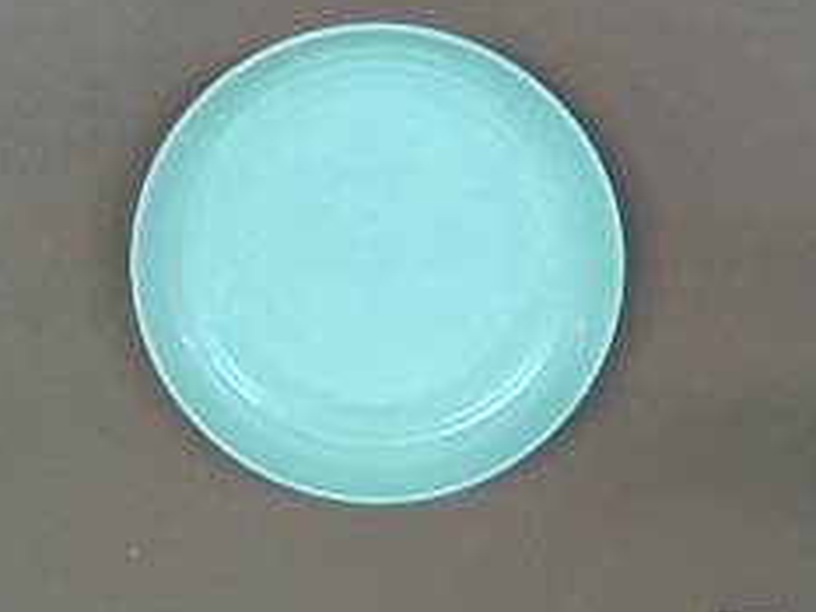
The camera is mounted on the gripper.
the green plate near (x=376, y=264) width (real) = 19.8 cm.
the green plate near (x=376, y=264) camera distance = 56.4 cm.
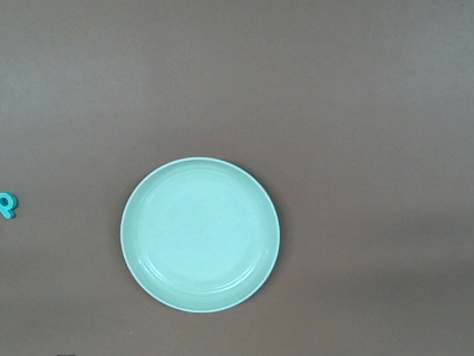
the green plate near (x=199, y=233) camera distance = 55.7 cm.
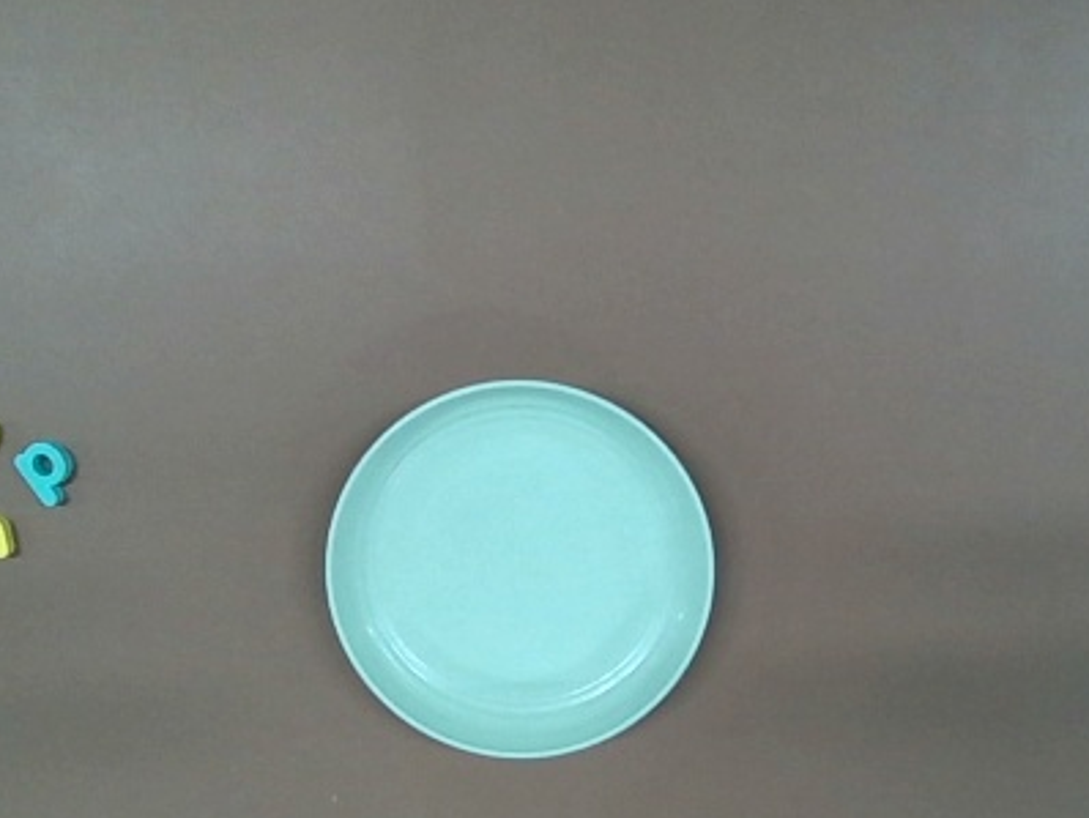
the green plate near (x=518, y=567) camera distance = 56.0 cm.
